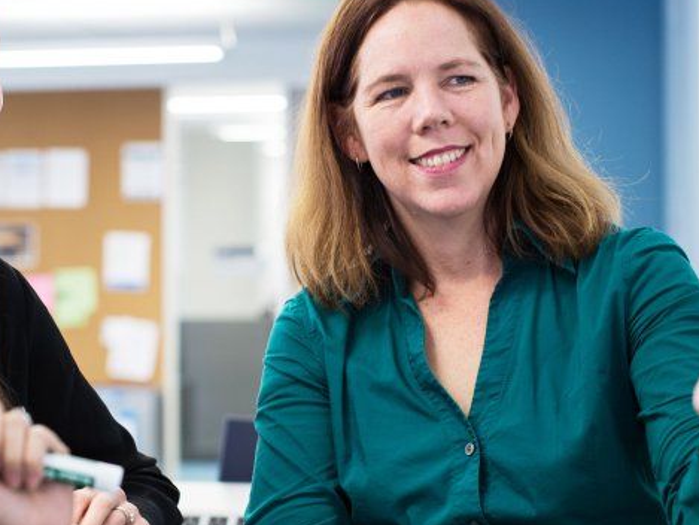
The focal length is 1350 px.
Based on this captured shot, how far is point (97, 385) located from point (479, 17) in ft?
23.7

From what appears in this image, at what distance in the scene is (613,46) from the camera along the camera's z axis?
640 centimetres

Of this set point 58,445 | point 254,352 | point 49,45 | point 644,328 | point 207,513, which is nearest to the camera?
point 58,445

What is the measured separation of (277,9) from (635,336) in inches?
257

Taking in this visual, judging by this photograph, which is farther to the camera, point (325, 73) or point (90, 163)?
point (90, 163)

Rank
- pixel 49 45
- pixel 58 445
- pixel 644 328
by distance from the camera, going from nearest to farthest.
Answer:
1. pixel 58 445
2. pixel 644 328
3. pixel 49 45

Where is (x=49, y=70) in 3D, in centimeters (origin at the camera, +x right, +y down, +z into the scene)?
(-196, -125, 872)

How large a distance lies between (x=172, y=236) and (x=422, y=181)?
7253mm

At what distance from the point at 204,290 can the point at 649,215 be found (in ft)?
27.1

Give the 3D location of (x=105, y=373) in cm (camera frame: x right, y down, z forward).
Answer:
(-160, 73, 873)

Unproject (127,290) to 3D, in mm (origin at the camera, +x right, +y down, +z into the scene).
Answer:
(-1445, 180, 8701)

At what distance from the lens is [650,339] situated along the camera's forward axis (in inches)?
59.6

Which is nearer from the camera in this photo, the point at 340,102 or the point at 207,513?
the point at 340,102

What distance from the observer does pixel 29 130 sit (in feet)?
28.9

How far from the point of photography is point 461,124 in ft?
5.53

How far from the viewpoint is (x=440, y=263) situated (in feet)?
5.80

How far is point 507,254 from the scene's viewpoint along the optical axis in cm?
171

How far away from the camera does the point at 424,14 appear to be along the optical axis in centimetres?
174

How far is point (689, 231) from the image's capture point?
4.41m

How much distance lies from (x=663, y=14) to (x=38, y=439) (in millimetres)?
5443

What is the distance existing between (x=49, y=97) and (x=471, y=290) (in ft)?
24.6

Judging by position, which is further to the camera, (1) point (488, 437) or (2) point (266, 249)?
(2) point (266, 249)

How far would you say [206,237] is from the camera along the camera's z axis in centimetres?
1416
